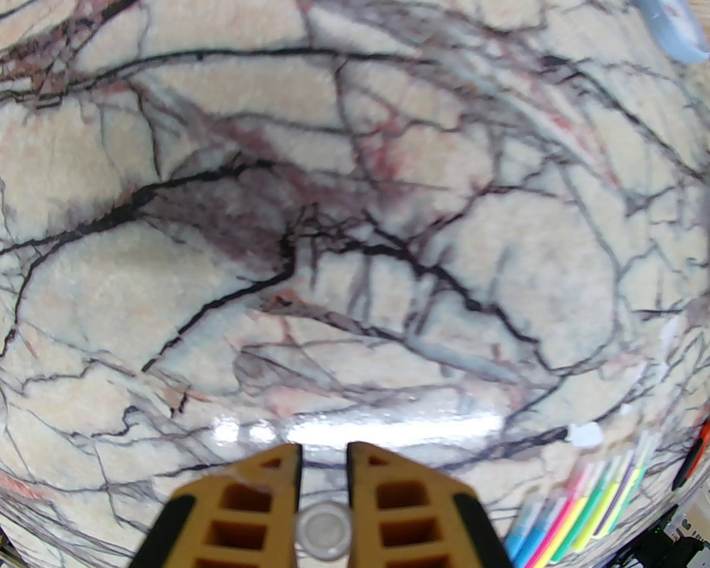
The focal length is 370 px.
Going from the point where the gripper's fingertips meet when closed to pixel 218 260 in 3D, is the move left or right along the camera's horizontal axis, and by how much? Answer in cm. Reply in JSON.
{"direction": "left", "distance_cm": 3.9}

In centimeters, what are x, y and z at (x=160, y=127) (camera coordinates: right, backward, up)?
(-7.2, -14.4, 6.5)

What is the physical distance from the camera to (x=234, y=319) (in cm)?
15.7

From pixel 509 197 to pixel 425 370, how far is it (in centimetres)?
9.3

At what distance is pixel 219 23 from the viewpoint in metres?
0.14

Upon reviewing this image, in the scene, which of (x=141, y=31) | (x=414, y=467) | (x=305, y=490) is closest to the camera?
(x=414, y=467)

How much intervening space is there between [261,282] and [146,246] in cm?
5.4

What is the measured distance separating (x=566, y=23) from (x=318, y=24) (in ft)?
0.54

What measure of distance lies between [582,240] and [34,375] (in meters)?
0.32

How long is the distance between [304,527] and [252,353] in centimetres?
10.4

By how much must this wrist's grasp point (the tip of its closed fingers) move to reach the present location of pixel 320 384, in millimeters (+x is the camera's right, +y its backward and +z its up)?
(4, -72, -5)

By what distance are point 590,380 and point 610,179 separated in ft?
0.41

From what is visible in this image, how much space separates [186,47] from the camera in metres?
0.14

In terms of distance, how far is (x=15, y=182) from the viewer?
0.14m

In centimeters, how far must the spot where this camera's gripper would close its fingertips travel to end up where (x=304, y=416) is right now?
7.7

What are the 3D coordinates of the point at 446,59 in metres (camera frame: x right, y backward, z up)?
(0.060, -0.149, 0.103)

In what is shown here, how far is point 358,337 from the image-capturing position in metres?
0.16

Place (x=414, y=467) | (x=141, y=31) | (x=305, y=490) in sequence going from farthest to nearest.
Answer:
(x=305, y=490)
(x=141, y=31)
(x=414, y=467)

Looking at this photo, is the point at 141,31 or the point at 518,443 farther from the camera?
the point at 518,443

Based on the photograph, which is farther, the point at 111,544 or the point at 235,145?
the point at 111,544

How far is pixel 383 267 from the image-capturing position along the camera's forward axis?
0.522 ft

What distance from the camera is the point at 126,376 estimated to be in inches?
6.19

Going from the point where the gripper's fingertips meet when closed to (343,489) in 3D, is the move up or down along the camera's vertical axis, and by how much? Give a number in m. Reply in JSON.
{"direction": "down", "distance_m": 0.071}

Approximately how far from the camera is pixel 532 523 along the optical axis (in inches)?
7.01

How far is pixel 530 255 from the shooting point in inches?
6.45

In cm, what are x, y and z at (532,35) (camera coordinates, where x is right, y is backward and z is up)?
(12.1, -14.9, 13.5)

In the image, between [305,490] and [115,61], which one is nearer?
[115,61]
